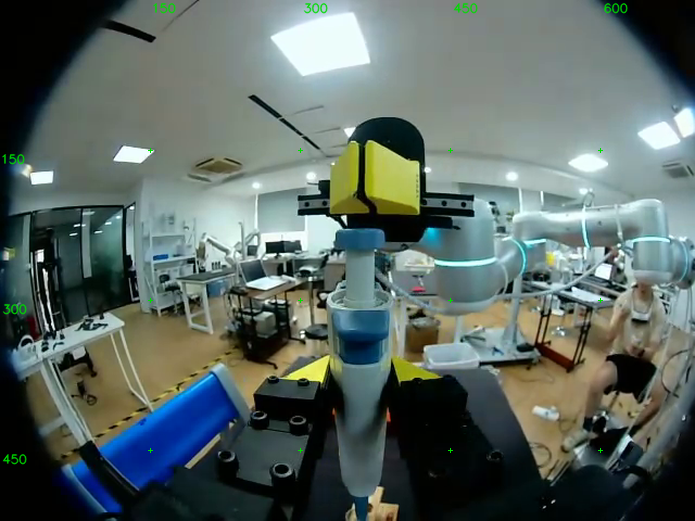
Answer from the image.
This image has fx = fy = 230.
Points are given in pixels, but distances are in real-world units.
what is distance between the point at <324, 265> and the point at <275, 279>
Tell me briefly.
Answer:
I get 0.6 m.
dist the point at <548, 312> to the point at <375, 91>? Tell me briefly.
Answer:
Roughly 3.0 m in a straight line.
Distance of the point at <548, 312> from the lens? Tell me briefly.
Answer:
Close to 1.9 m.
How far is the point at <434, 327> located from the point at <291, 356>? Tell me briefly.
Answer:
Approximately 1.5 m.
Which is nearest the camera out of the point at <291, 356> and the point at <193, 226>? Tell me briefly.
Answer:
The point at <291, 356>, I think.
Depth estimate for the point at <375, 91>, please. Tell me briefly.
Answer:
Around 1.7 m.
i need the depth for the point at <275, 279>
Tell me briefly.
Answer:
About 2.3 m from the camera.
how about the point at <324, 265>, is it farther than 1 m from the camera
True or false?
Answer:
true
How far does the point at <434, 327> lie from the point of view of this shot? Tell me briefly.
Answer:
2.2 m from the camera.
